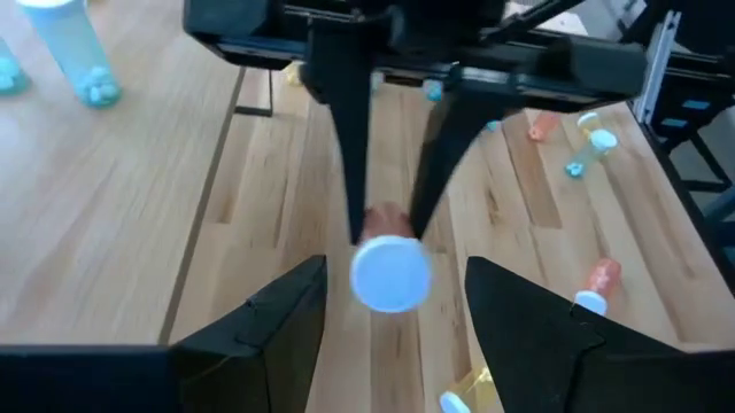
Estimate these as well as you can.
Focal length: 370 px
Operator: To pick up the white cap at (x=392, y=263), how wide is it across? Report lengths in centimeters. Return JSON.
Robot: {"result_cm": 2.6}
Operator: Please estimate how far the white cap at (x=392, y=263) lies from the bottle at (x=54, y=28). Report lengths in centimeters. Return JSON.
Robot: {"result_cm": 19.3}
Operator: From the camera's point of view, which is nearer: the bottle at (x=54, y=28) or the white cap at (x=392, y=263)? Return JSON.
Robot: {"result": "white cap"}
